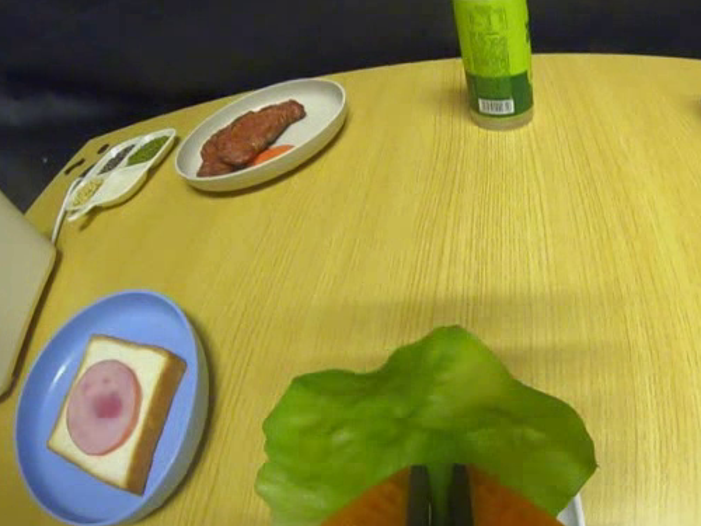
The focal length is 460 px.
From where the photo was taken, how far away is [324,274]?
0.334 metres

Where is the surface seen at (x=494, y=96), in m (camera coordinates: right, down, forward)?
(0.120, -0.172, 0.369)

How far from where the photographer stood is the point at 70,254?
0.505 meters

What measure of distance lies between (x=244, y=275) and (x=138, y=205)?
0.846ft

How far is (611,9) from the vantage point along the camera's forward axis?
466 mm

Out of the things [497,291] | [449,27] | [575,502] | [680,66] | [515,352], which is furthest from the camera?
[449,27]

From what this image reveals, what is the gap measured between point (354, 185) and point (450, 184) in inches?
3.43

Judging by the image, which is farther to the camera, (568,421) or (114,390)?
(114,390)

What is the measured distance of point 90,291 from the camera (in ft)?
1.413

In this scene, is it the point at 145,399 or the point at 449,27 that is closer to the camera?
the point at 145,399

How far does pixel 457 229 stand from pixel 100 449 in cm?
31.0

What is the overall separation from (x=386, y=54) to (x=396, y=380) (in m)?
0.594

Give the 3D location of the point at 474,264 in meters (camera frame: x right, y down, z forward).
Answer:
(0.082, 0.001, 0.296)

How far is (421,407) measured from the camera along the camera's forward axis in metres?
0.151

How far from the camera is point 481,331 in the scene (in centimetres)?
25.7

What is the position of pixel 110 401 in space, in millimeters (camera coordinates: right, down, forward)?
(-174, 104, 277)

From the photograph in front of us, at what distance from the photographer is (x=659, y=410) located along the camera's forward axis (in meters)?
0.185

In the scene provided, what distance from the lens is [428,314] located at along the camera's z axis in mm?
279

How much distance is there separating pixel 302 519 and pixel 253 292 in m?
0.225

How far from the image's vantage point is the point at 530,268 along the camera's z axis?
0.279 m

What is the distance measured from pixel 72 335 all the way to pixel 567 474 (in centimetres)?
38.4

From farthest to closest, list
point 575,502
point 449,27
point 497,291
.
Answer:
point 449,27 > point 497,291 > point 575,502

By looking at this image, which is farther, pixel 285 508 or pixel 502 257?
pixel 502 257
